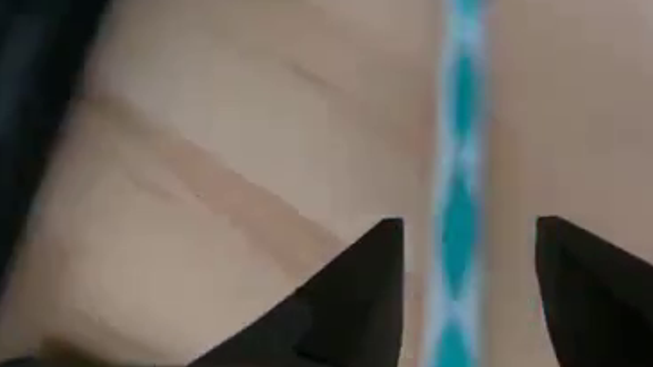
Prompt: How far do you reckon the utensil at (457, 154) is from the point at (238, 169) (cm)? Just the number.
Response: 5.5

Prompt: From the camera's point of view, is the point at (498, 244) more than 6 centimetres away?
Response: Yes

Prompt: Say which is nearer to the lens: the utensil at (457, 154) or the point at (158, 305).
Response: utensil at (457, 154)

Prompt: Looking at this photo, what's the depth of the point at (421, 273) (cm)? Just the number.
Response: 14.0

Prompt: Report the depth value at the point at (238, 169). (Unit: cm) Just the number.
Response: 14.9

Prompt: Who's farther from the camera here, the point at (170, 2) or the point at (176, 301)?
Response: point at (176, 301)

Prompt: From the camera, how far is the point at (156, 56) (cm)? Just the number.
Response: 14.7

